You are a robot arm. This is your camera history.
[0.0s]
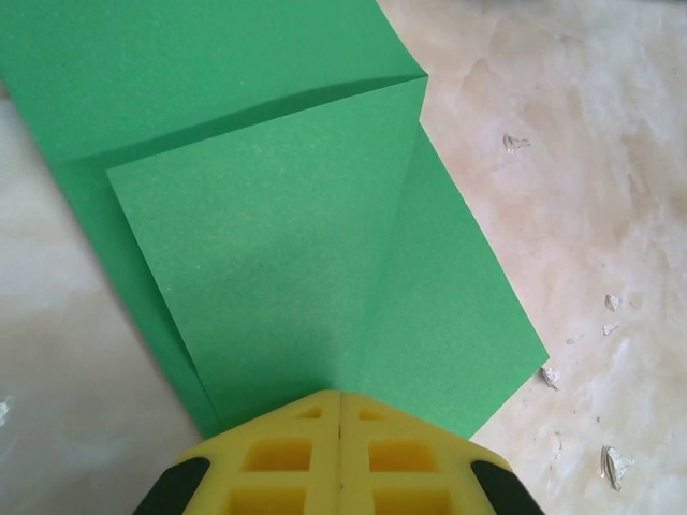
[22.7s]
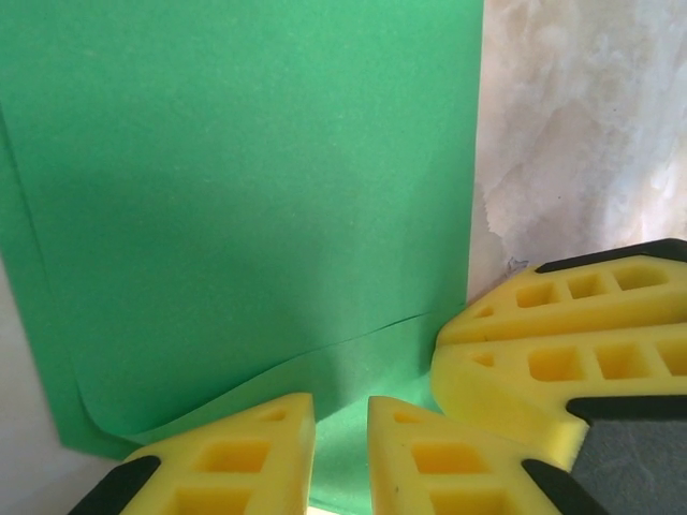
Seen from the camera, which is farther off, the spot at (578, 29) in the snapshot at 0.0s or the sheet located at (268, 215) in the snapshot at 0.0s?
spot at (578, 29) in the snapshot at 0.0s
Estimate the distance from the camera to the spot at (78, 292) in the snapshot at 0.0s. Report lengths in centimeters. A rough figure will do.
8
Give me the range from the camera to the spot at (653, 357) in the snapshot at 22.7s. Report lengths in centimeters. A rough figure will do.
8
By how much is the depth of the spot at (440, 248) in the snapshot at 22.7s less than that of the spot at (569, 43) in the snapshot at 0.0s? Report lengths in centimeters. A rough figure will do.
6
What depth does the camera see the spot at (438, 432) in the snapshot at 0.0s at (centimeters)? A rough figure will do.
7
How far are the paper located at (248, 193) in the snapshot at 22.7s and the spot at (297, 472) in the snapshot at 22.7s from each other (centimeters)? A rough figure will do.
5
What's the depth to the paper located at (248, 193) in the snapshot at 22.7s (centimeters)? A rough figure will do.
8
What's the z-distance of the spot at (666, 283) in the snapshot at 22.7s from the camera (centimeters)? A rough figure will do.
9
